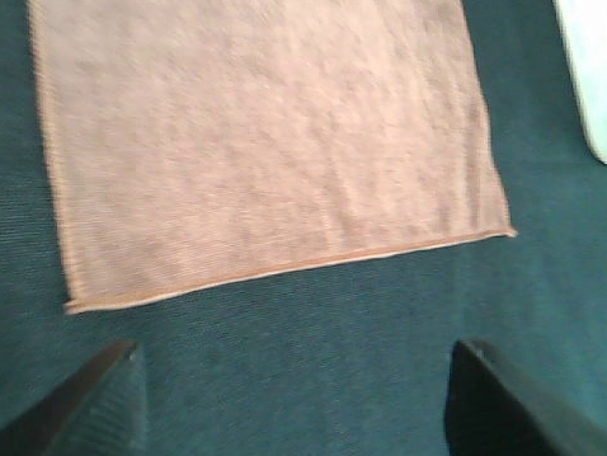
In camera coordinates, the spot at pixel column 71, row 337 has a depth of 10 inches.
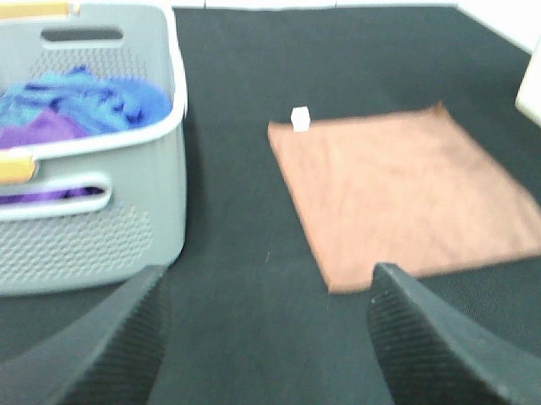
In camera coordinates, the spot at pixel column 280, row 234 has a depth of 21 inches.
